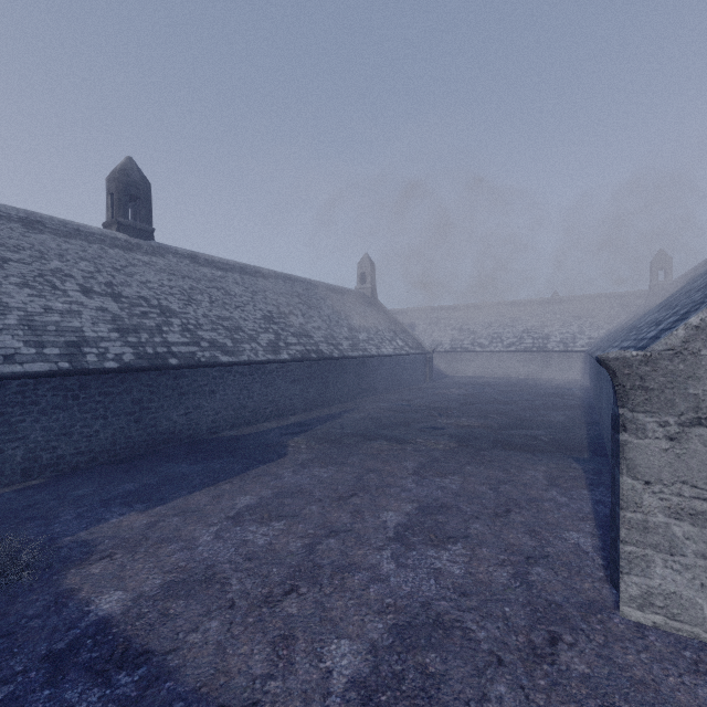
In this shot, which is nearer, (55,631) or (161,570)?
(55,631)

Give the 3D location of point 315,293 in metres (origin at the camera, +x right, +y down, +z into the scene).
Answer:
(-2.98, -4.70, 27.61)

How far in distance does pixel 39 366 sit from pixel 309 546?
8.91 m

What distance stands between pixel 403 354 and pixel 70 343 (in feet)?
73.1

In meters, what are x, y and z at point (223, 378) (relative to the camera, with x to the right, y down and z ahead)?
(-5.32, 1.02, 14.48)

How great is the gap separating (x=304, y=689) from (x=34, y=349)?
11.0m

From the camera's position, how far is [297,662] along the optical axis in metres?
3.86

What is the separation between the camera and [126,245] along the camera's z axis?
17047 mm

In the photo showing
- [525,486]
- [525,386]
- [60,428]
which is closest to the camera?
[525,486]

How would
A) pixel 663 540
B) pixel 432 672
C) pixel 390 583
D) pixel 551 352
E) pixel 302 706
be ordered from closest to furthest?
1. pixel 302 706
2. pixel 432 672
3. pixel 663 540
4. pixel 390 583
5. pixel 551 352

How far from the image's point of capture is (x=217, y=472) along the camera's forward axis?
32.3 ft

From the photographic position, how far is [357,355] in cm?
2294

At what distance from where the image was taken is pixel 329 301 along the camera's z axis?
1105 inches

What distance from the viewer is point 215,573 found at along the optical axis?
17.7 ft

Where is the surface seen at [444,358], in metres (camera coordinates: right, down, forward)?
(10.94, 0.60, 42.44)

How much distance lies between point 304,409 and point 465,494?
1178cm

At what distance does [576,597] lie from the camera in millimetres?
4805

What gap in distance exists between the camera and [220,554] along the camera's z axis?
19.4 feet

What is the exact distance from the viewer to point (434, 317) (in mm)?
47844

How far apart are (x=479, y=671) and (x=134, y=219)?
72.5 ft

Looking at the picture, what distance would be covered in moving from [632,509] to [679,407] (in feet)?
4.50

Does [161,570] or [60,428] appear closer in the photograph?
[161,570]
